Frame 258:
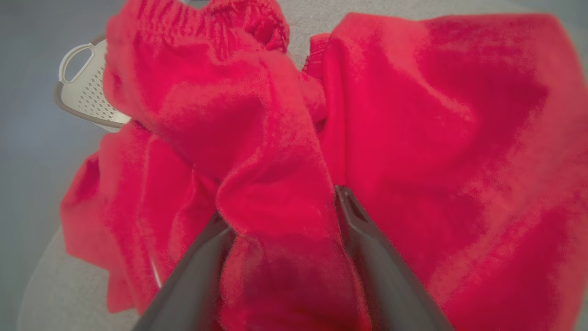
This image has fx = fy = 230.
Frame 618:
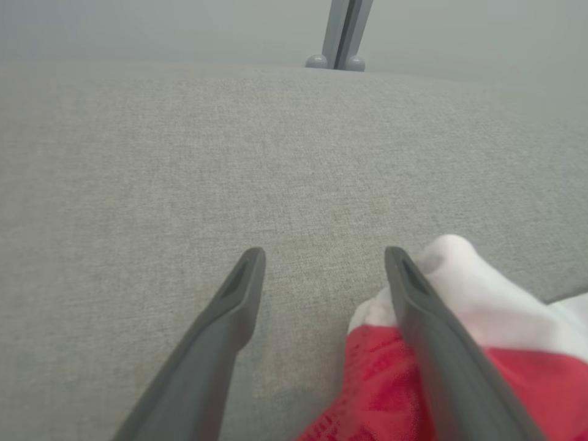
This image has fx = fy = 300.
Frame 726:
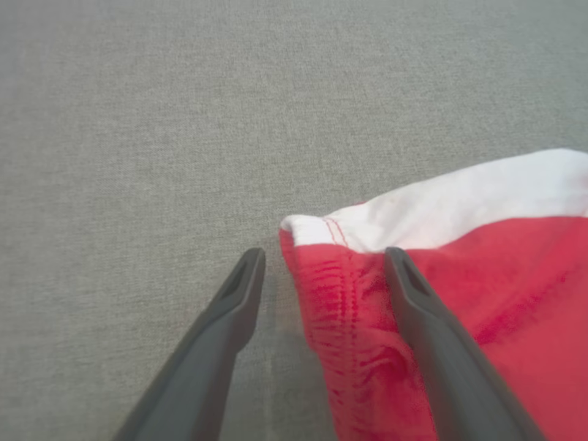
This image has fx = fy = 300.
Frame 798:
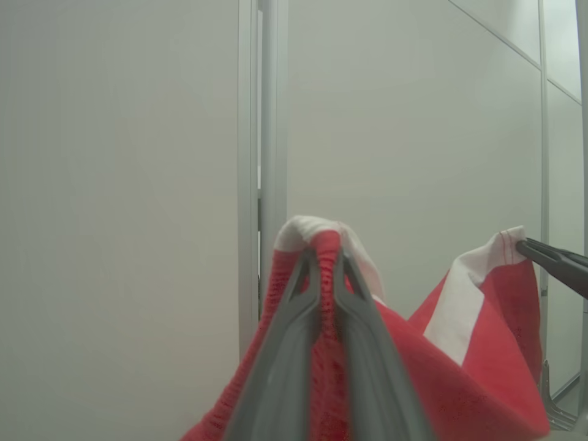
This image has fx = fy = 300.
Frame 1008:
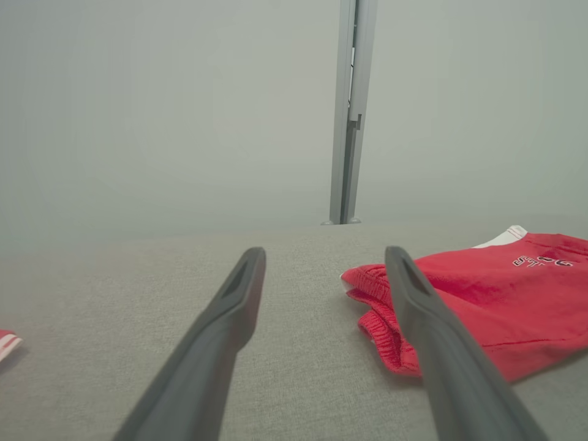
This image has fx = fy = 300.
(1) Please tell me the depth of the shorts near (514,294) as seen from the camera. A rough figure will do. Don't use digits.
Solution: twenty-four centimetres
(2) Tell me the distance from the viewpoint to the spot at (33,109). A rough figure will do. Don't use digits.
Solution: sixty centimetres
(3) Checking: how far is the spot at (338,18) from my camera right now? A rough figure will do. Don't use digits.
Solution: fifty-nine centimetres
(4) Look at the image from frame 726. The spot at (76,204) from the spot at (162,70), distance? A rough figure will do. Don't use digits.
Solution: nine centimetres
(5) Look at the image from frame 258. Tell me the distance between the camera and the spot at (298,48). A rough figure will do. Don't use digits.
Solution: seventeen centimetres
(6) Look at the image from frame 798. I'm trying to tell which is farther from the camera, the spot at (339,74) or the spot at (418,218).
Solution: the spot at (418,218)
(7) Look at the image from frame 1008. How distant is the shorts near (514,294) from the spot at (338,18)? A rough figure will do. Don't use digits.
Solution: fifty-nine centimetres
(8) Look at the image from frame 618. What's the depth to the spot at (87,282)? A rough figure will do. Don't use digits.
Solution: thirteen centimetres
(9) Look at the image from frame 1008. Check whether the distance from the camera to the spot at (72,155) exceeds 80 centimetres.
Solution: no
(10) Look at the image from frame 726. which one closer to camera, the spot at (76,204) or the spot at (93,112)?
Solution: the spot at (76,204)
